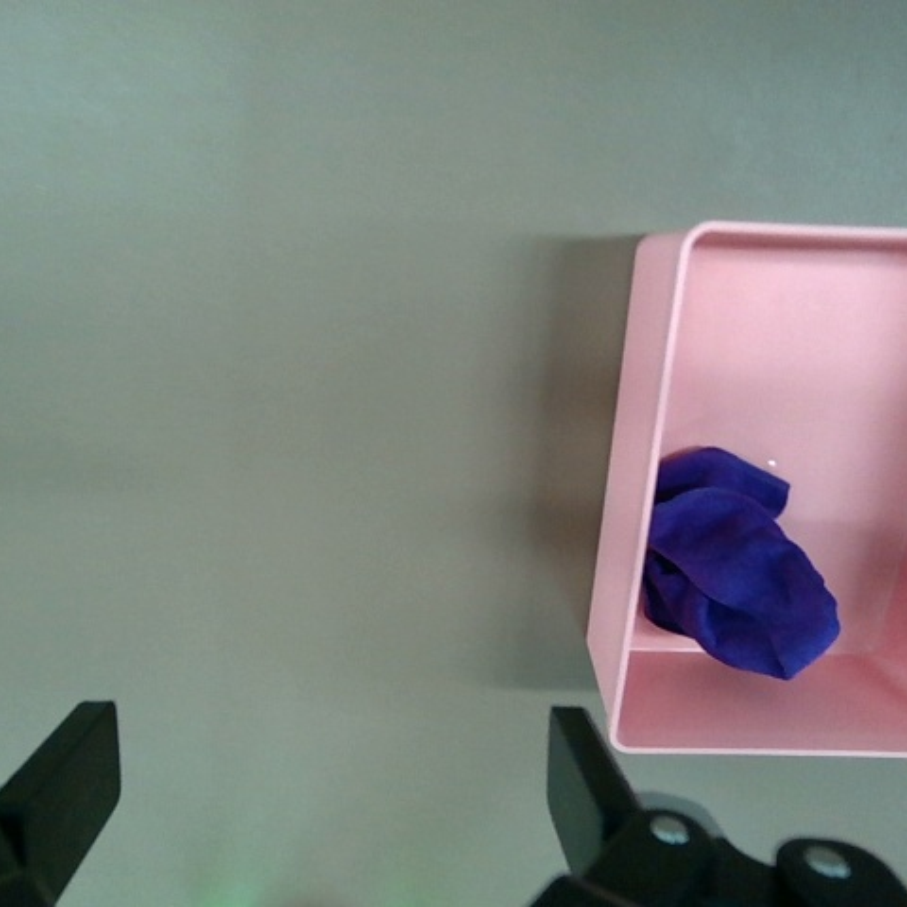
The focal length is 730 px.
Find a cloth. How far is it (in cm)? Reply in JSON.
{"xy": [728, 584], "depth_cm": 47.7}
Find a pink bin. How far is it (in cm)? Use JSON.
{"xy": [815, 350], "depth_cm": 47.4}
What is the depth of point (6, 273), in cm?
46.0
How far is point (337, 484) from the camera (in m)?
0.506
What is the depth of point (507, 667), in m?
0.555
